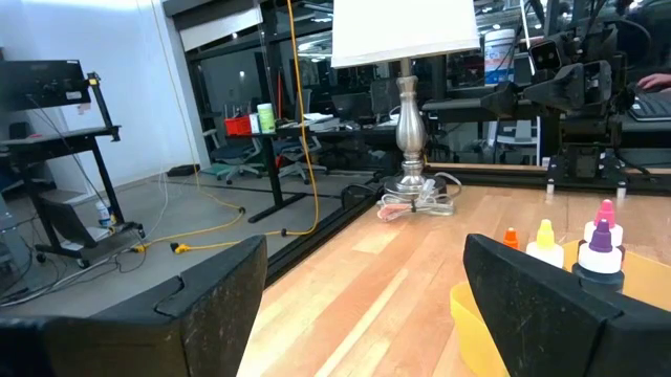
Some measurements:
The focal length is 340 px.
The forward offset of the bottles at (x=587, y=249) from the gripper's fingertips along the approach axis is 14.5 centimeters.
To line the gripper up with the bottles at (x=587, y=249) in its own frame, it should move 19.2 centimeters right and 8.2 centimeters down.
